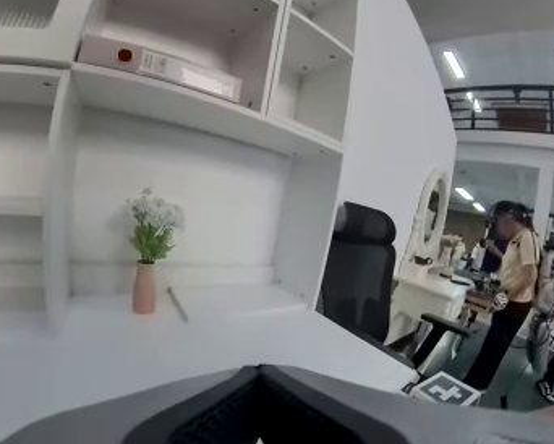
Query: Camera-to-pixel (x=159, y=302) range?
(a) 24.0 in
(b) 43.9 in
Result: (a) 24.0 in
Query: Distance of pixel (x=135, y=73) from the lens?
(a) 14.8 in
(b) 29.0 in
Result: (a) 14.8 in
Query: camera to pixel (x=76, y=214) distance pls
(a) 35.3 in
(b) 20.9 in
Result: (b) 20.9 in
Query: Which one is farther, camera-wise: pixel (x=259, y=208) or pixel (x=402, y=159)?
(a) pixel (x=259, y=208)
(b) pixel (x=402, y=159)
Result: (b) pixel (x=402, y=159)
